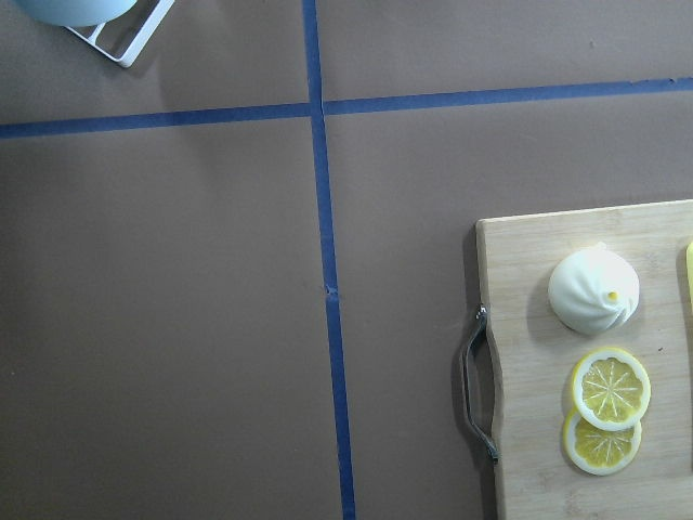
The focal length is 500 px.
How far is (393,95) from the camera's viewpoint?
360 mm

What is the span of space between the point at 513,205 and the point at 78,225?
31.0 cm

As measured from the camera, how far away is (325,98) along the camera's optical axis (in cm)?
35.9

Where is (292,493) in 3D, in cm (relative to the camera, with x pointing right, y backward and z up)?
(-3.9, -36.7, -16.8)

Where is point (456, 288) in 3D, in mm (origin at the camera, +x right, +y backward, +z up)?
(80, -367, -19)

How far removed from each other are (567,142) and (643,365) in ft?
0.556

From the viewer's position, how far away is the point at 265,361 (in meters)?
0.363

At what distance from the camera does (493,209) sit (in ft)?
1.201

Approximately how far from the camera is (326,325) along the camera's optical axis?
36.4 centimetres

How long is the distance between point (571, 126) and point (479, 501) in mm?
284

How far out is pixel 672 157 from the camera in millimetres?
370

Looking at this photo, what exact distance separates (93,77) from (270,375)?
9.58 inches

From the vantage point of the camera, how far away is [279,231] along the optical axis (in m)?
0.360

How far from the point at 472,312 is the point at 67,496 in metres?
0.319

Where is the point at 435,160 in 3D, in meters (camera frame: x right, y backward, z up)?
(0.064, -0.363, 0.074)

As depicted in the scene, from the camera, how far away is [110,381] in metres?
0.358

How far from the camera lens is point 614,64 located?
0.366 m

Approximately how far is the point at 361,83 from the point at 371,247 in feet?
0.383
